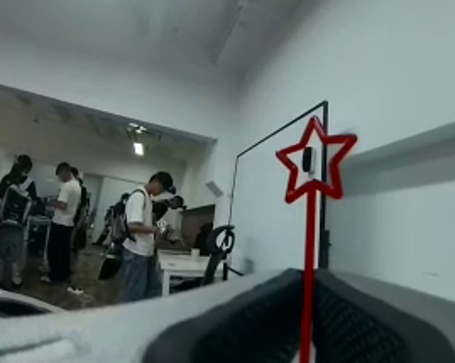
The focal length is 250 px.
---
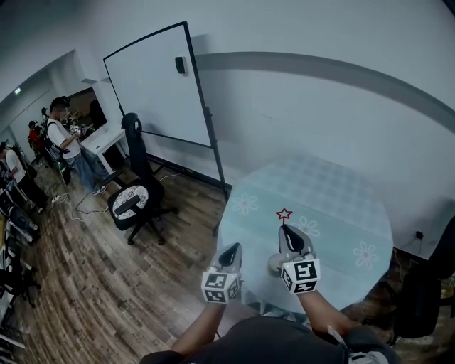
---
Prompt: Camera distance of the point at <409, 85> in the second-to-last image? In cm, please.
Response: roughly 75.6 centimeters

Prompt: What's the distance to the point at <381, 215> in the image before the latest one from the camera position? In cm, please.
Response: roughly 101.6 centimeters

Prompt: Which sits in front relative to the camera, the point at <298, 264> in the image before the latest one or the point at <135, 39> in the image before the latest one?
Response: the point at <298, 264> in the image before the latest one

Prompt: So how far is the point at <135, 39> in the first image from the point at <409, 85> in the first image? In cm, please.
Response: roughly 319.0 centimeters

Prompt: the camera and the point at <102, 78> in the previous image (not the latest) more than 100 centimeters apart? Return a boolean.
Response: true

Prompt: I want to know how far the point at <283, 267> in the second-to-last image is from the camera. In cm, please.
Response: roughly 121.4 centimeters

